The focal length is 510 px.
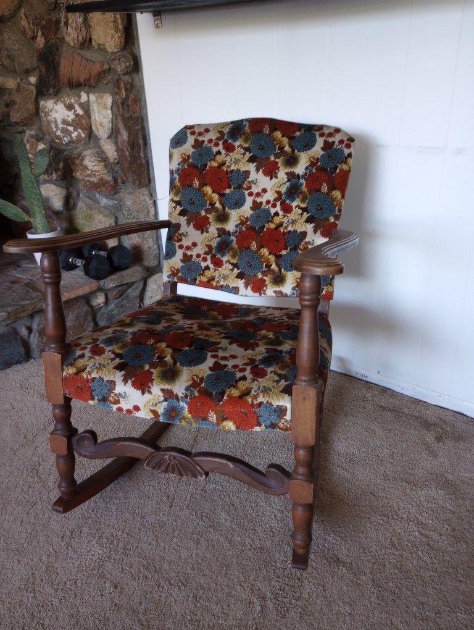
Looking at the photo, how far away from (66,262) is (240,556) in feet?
4.70

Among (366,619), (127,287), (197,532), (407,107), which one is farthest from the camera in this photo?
(127,287)

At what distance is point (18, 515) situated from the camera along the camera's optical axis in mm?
1243

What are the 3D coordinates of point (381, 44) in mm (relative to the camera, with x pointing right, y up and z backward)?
(399, 744, -1416)

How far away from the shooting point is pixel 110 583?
1065 millimetres

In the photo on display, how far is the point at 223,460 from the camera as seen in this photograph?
1074mm

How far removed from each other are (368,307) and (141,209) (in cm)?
99

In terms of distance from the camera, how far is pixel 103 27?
1.86m

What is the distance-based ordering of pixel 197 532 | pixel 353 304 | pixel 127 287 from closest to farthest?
pixel 197 532 → pixel 353 304 → pixel 127 287

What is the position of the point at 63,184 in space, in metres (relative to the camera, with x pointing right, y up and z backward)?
(-0.72, 0.54, -2.15)

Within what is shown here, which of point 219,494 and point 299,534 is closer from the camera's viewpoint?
point 299,534

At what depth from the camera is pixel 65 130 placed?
6.70 feet

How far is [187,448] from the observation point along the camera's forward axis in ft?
4.86

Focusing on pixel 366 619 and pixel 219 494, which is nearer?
pixel 366 619

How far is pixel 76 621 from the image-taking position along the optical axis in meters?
0.99

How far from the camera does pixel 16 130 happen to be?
218cm

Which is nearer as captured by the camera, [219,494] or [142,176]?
[219,494]

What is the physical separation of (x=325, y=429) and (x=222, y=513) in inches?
17.6

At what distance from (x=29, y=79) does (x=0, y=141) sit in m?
0.33

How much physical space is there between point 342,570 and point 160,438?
0.65 m

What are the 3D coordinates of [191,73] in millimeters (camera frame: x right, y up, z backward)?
(-161, 845, -1797)

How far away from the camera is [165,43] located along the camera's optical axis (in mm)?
1806

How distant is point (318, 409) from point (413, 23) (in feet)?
3.49
